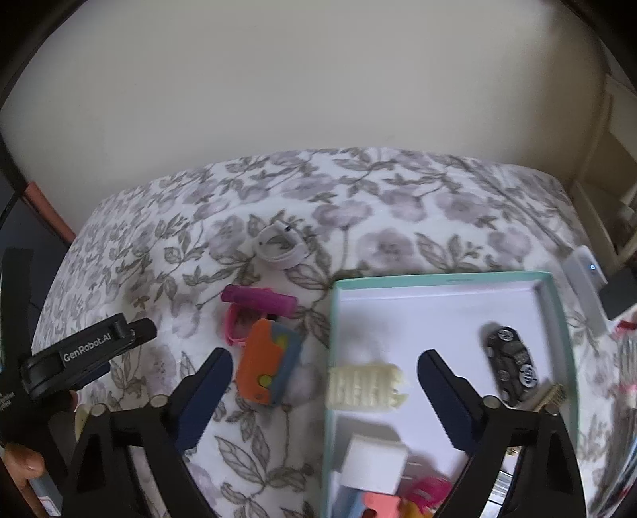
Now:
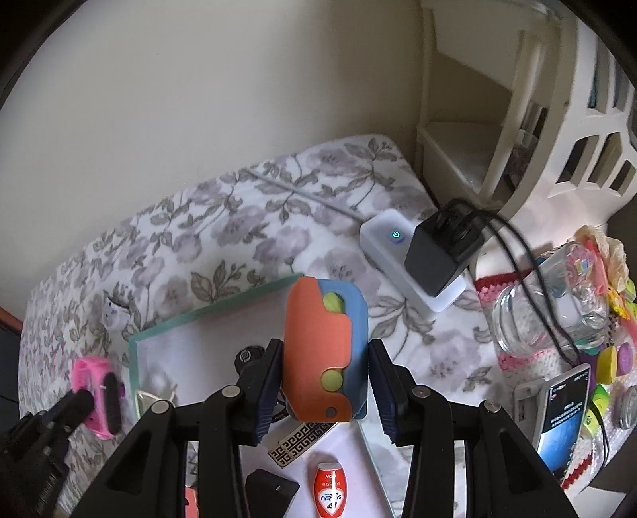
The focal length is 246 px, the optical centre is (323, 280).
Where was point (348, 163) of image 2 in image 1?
[539, 193]
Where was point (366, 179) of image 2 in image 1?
[555, 212]
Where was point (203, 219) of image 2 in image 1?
[419, 185]
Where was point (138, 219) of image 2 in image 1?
[311, 155]
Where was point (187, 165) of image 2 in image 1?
[392, 126]
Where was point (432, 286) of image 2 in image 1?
[615, 310]
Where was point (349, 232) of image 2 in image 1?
[554, 252]
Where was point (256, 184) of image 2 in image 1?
[470, 176]
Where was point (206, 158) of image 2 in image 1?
[415, 129]
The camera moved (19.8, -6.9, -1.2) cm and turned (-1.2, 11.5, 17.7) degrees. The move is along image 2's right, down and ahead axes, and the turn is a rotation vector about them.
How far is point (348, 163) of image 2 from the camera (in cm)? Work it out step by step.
In image 1: (539, 193)
Lens distortion: too large to triangulate
Depth by eye ≈ 32.7 cm
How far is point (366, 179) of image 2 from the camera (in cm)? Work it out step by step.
In image 1: (555, 212)
Lens distortion: too large to triangulate
Depth by eye ≈ 30.9 cm
